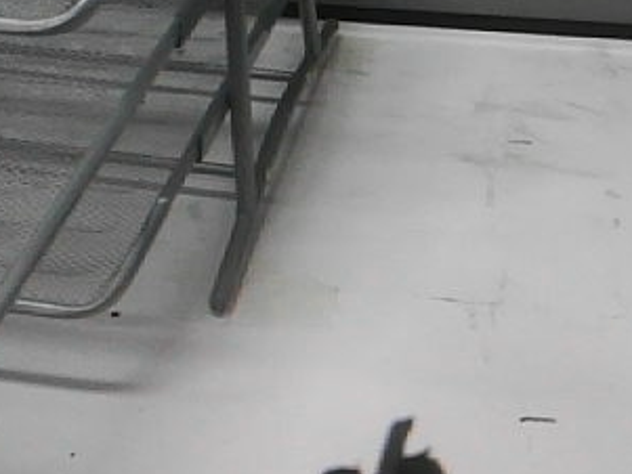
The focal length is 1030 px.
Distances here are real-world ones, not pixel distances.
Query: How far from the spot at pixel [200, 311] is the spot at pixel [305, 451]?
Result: 0.100 m
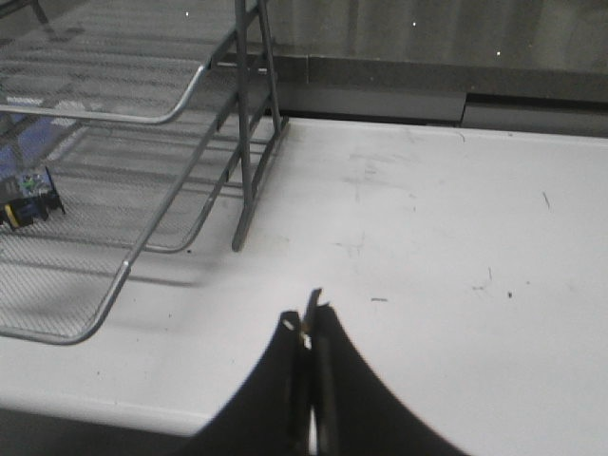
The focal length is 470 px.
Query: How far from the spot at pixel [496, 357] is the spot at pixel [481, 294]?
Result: 0.070 m
